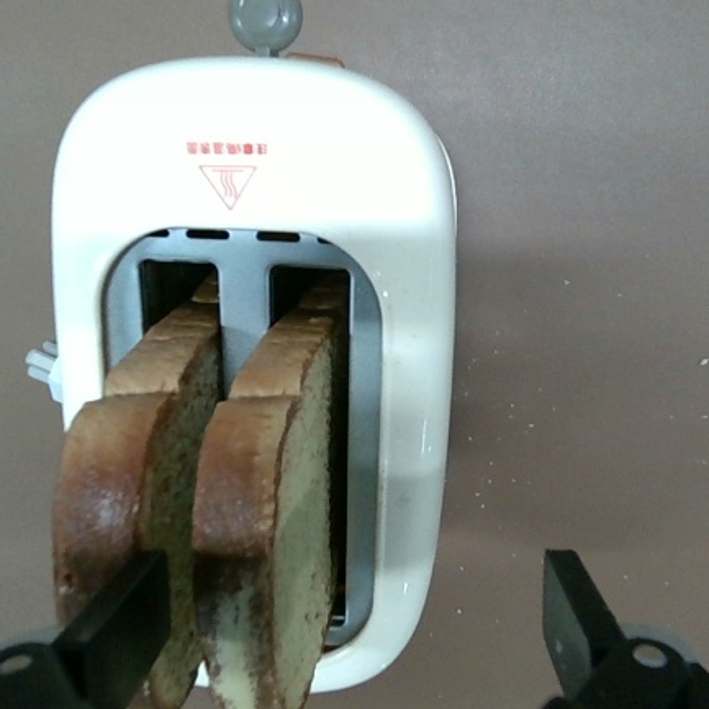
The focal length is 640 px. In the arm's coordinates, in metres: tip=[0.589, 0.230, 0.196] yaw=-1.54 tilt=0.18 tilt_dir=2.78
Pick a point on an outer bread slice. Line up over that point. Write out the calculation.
Outer bread slice: pixel (130, 482)
Going straight down, the gripper lands at: (375, 480)
Offset right in the image ≈ -0.049 m
Offset up in the image ≈ 0.031 m
Image right, in the arm's axes = (cos(yaw), sin(yaw)) = (cos(-1.54), sin(-1.54)) = (0.031, -1.000)
Image up, in the arm's axes = (-sin(yaw), cos(yaw)) = (1.000, 0.031)
Move = offset right * image right + offset up * image up = -0.049 * (0.031, -1.000) + 0.031 * (1.000, 0.031) = (0.029, 0.050) m
Goal = tip + move = (0.589, 0.230) + (0.029, 0.050) = (0.618, 0.280) m
Length of the move = sqrt(0.029^2 + 0.050^2) = 0.058 m
Lined up before moving (within 0.02 m)? 0.058 >= 0.02, so no
